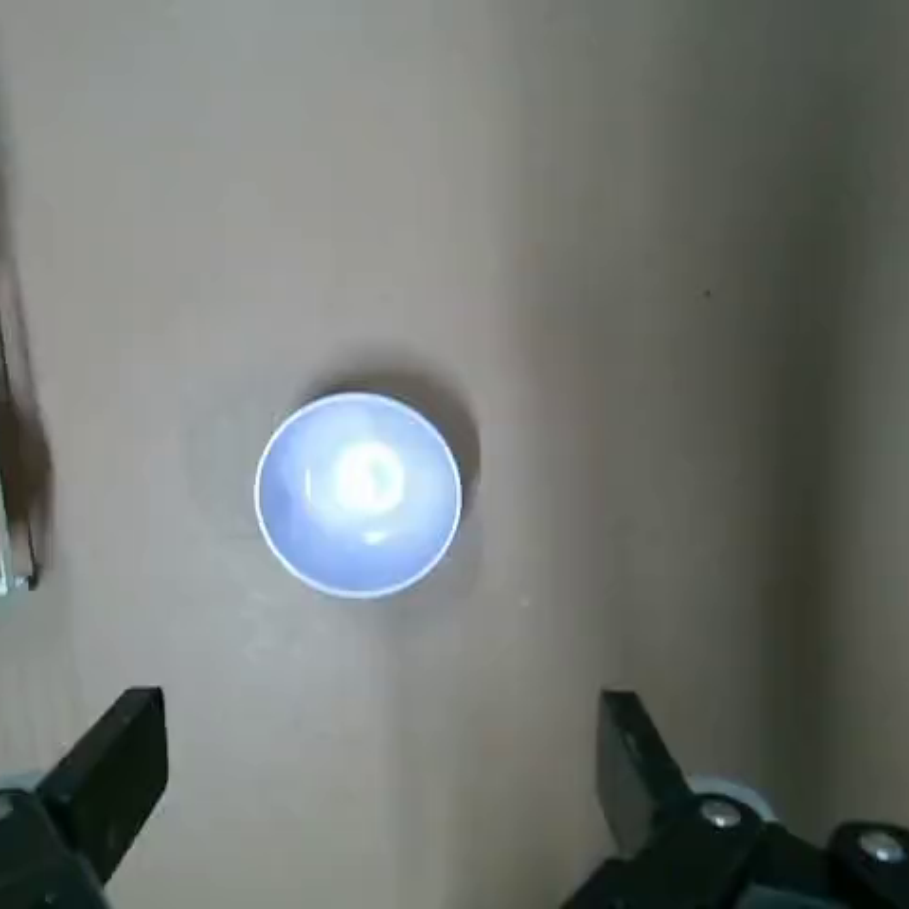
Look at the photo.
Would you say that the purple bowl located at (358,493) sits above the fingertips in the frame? yes
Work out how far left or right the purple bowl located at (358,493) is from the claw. 0.05 m left
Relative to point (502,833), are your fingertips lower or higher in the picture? higher
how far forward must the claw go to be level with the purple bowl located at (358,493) 0.37 m
